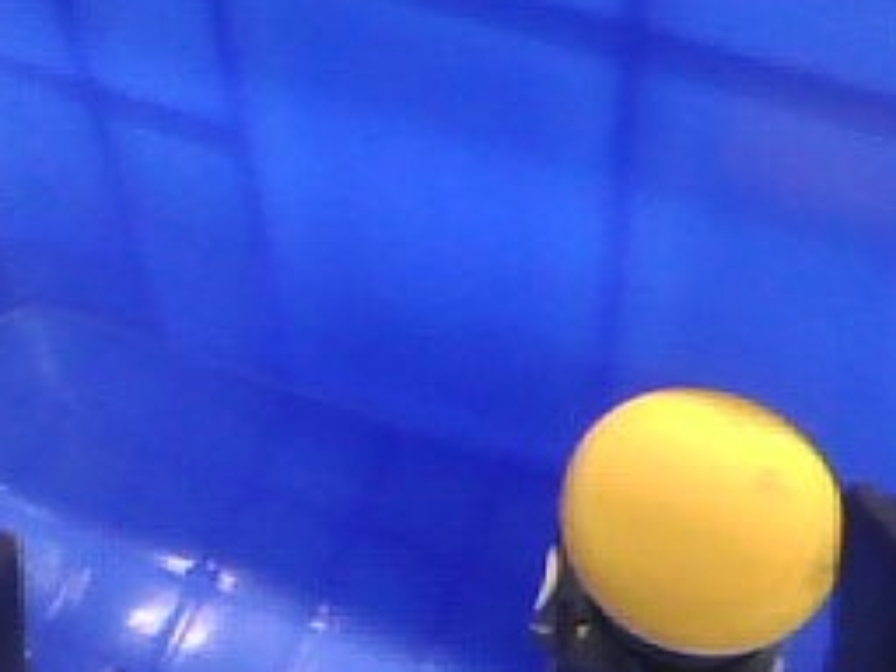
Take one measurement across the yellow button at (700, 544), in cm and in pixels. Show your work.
Physical size ≈ 3.7 cm
Edge pixels: (700, 390), (700, 656)
Size in the image = 656 − 390 = 266 px
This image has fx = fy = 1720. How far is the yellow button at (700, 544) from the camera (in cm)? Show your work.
Distance = focal length × physical size / size in the image = 1720 × 3.7 / 266 = 23.9 cm
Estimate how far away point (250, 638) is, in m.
0.308
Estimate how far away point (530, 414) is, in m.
0.310
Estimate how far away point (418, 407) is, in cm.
32.4
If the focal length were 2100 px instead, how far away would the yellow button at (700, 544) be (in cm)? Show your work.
Distance = focal length × physical size / size in the image = 2100 × 3.7 / 266 = 29.2 cm
